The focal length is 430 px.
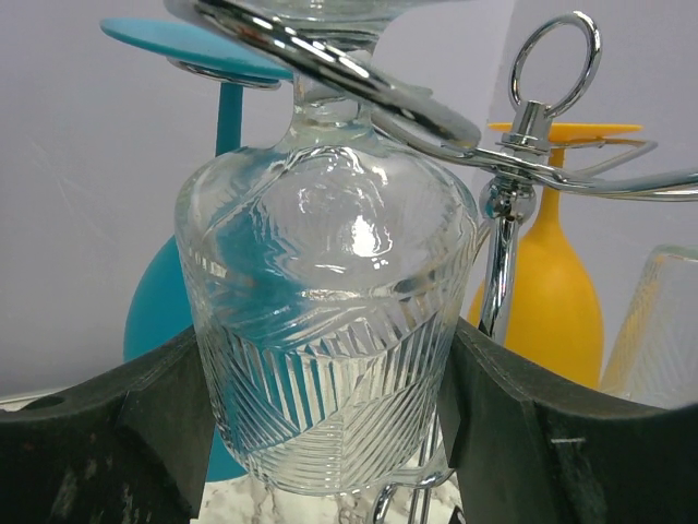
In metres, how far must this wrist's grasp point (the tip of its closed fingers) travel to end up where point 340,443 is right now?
0.05

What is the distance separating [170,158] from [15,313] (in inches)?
8.85

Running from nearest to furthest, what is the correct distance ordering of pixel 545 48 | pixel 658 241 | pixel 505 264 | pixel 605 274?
pixel 505 264 → pixel 658 241 → pixel 605 274 → pixel 545 48

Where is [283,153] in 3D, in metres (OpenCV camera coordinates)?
(-0.016, -0.025, 0.096)

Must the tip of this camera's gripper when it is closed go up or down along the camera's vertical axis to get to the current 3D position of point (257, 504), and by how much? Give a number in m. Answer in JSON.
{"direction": "down", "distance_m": 0.185}

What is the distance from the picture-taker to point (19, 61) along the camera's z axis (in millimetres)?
363

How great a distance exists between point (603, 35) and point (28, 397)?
755 millimetres

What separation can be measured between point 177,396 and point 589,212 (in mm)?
557

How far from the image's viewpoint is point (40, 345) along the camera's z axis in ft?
1.50

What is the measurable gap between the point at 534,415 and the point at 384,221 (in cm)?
4.6

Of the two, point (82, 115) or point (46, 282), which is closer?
point (82, 115)

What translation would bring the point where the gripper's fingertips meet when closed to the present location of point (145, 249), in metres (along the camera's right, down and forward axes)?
(-0.225, -0.037, 0.326)

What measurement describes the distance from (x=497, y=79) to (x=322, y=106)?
0.62 metres

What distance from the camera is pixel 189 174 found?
468 mm

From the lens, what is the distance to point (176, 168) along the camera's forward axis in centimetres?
45.9

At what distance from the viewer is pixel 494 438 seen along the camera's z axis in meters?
0.09

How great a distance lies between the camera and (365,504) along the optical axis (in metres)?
0.38

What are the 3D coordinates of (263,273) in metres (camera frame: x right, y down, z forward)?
(-0.018, 0.002, 0.087)

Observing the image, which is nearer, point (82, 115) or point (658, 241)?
point (82, 115)

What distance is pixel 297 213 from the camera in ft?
0.29

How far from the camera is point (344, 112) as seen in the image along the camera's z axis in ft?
0.31

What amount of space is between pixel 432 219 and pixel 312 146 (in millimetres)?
31

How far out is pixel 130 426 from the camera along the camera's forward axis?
0.262 ft

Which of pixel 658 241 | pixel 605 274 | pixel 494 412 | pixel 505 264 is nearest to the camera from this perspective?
pixel 494 412

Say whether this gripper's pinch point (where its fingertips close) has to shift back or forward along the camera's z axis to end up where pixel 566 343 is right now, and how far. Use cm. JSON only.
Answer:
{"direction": "forward", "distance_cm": 6.4}

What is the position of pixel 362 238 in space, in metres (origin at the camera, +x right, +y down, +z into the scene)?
(0.002, -0.005, 0.089)
